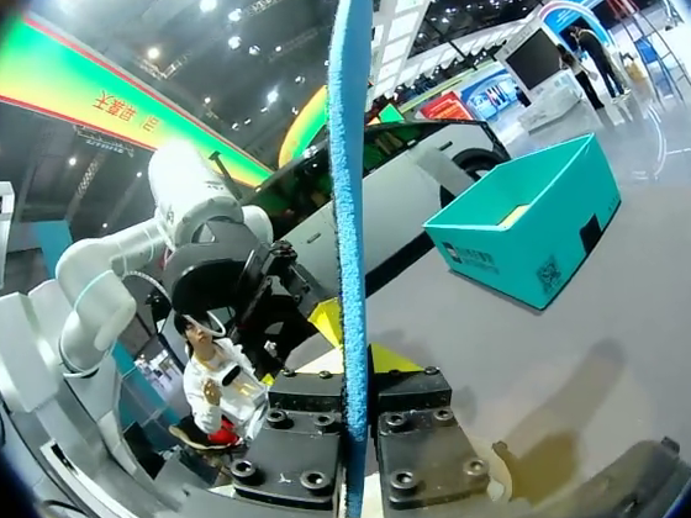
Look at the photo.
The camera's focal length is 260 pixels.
- How far does the camera sit from the point at (399, 51)?
- 5.53 meters
- Say the depth of the point at (488, 202).
- 0.62 meters
- How much deeper does the point at (281, 102) sit in the image than the point at (511, 189)?
- 4.86 meters
- closer to camera: the point at (314, 193) or the point at (310, 83)?
- the point at (314, 193)
- what is distance of the point at (505, 84) to the camera
- 5.03 meters
